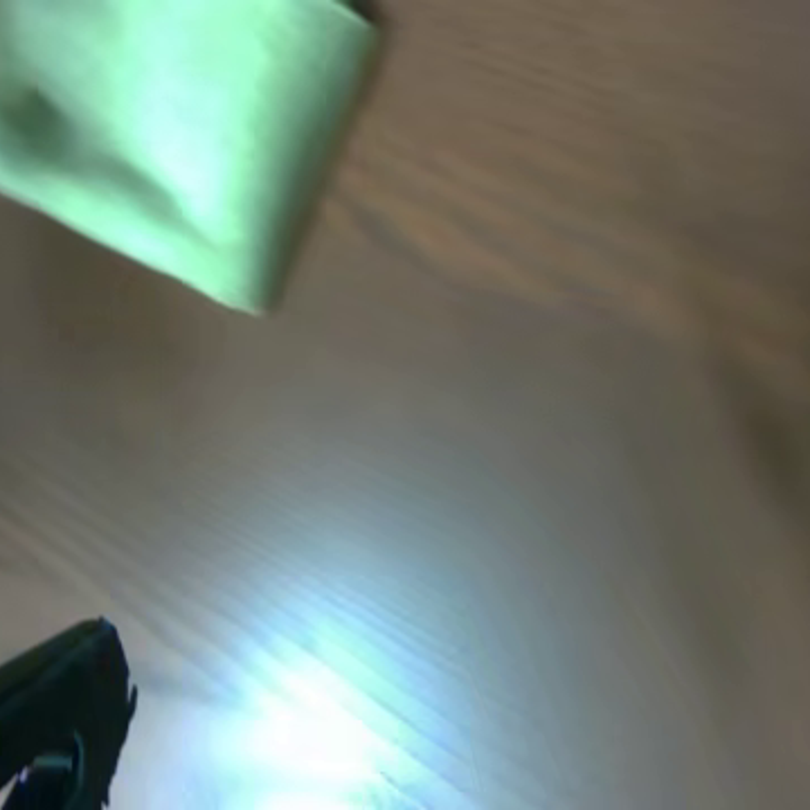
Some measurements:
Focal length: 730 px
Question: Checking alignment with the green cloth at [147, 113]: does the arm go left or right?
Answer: It's left for the green cloth at [147, 113].

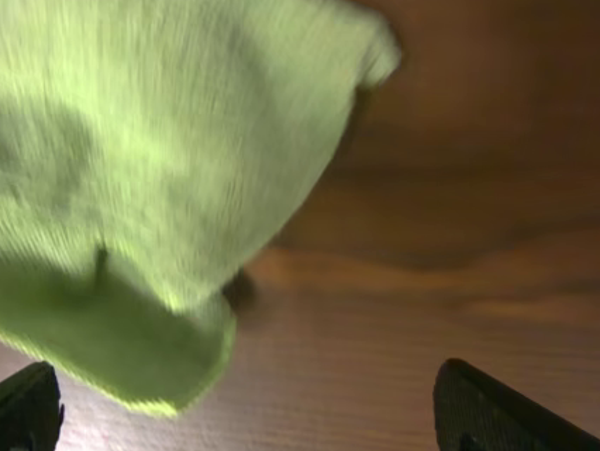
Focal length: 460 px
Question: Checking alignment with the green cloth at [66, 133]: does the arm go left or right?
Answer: It's left for the green cloth at [66, 133].

